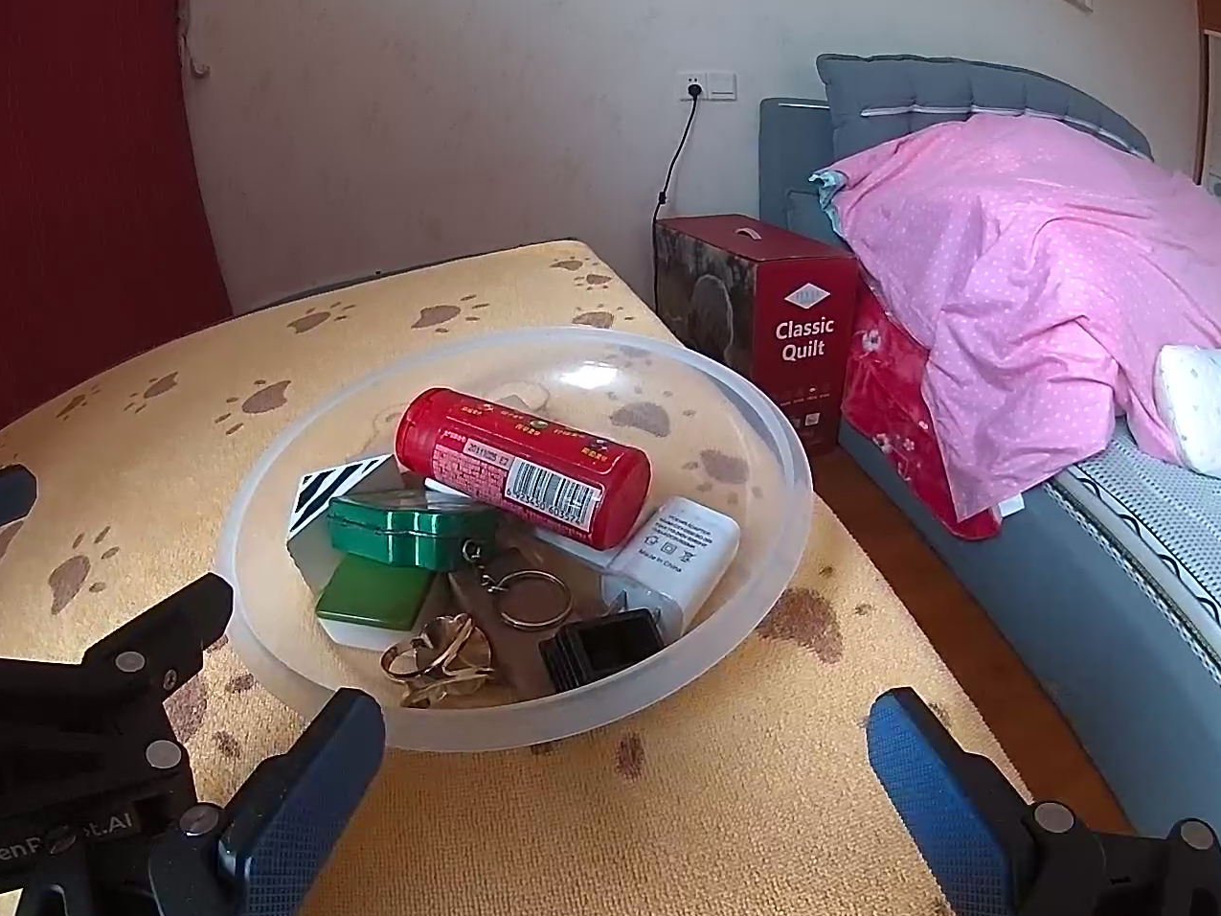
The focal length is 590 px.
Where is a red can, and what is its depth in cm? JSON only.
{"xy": [579, 484], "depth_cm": 17.6}
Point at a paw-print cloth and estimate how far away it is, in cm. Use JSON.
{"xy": [686, 895], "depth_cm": 12.8}
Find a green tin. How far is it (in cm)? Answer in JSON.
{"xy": [404, 527], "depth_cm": 18.4}
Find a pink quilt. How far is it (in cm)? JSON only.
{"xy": [1043, 260], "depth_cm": 72.8}
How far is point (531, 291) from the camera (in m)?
0.437
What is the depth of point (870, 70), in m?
1.121
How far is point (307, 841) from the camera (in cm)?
6.8
